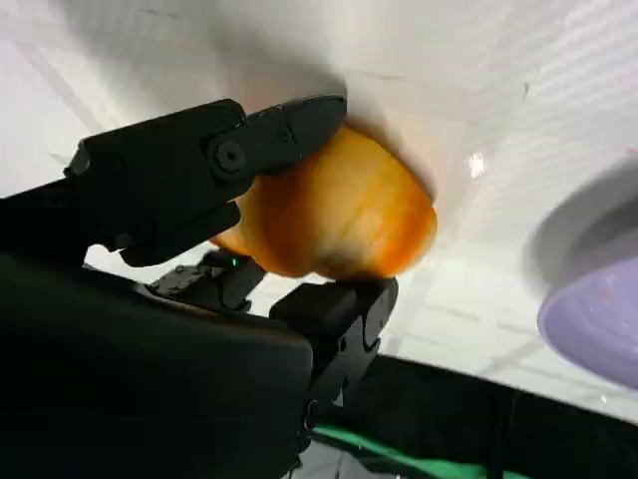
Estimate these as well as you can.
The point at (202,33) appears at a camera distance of 0.117 meters.
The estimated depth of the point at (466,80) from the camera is 0.105 meters.
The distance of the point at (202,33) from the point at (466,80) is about 0.078 meters.
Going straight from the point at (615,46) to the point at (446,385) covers 0.695 meters.
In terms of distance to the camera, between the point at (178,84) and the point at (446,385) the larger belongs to the point at (446,385).
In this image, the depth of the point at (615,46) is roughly 0.086 meters.
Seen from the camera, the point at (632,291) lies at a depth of 0.159 meters.
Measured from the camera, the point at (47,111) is 0.186 meters away.
